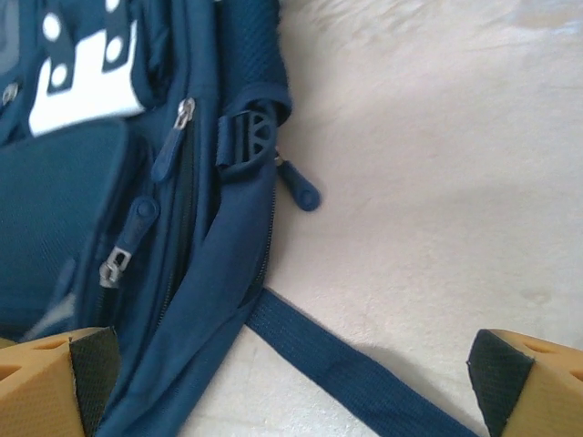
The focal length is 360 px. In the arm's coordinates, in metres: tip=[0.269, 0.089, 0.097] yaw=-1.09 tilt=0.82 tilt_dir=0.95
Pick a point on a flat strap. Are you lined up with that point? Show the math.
Flat strap: pixel (338, 359)
Going straight down, the gripper lands at: (371, 328)
Gap right in the image ≈ -0.017 m
Gap up in the image ≈ -0.015 m
Image right, in the arm's axes = (cos(yaw), sin(yaw)) = (cos(-1.09), sin(-1.09)) = (0.462, -0.887)
Image up, in the arm's axes = (-sin(yaw), cos(yaw)) = (0.887, 0.462)
Move = gap right × image right + gap up × image up = -0.017 × (0.462, -0.887) + (-0.015) × (0.887, 0.462) = (-0.021, 0.008) m
New position = tip + move = (0.269, 0.089) + (-0.021, 0.008) = (0.248, 0.097) m
Distance to move = √((-0.021)² + 0.008²) = 0.022 m
Lined up (within 0.02 m)? 0.022 ≥ 0.02, so no
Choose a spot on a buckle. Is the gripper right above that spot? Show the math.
Buckle: pixel (248, 137)
Going straight down, the gripper lands at: (371, 328)
Gap right in the image ≈ -0.045 m
Gap up in the image ≈ 0.088 m
Image right, in the arm's axes = (cos(yaw), sin(yaw)) = (cos(-1.09), sin(-1.09)) = (0.462, -0.887)
Image up, in the arm's axes = (-sin(yaw), cos(yaw)) = (0.887, 0.462)
Move = gap right × image right + gap up × image up = -0.045 × (0.462, -0.887) + 0.088 × (0.887, 0.462) = (0.057, 0.081) m
New position = tip + move = (0.269, 0.089) + (0.057, 0.081) = (0.326, 0.170) m
Distance to move = √(0.057² + 0.081²) = 0.099 m
Lined up (within 0.02 m)? 0.099 ≥ 0.02, so no
